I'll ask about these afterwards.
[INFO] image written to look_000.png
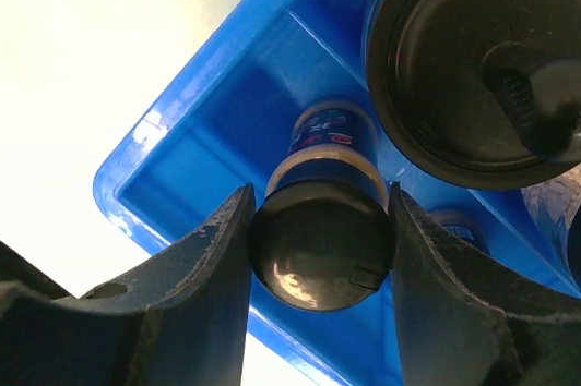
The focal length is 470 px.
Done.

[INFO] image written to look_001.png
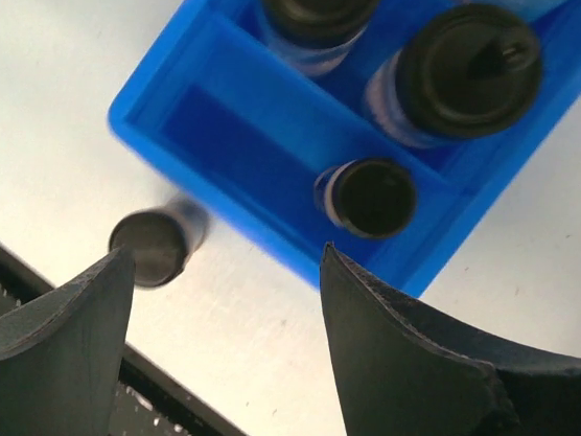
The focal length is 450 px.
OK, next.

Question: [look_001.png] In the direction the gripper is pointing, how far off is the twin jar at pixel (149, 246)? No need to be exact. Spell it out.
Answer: Five centimetres.

